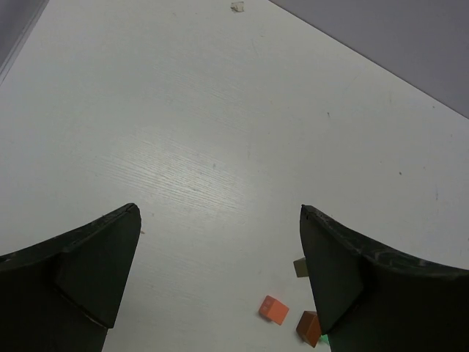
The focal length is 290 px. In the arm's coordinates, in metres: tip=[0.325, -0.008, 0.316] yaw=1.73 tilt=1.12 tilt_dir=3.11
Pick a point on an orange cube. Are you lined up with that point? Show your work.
Orange cube: at (272, 308)
Going straight down, the gripper lands at: (154, 228)
Gap right in the picture ≈ 0.180 m
Gap up in the picture ≈ -0.121 m
Picture right, in the arm's axes = (cos(yaw), sin(yaw)) = (cos(1.73), sin(1.73)) = (-0.159, 0.987)
Picture up, in the arm's axes = (-sin(yaw), cos(yaw)) = (-0.987, -0.159)
Move = gap right * picture right + gap up * picture up = 0.180 * (-0.159, 0.987) + (-0.121) * (-0.987, -0.159) = (0.091, 0.197) m
New position = tip + move = (0.325, -0.008) + (0.091, 0.197) = (0.416, 0.189) m
Length of the move = sqrt(0.091^2 + 0.197^2) = 0.217 m
Lined up (within 0.02 m)? 0.217 >= 0.02, so no
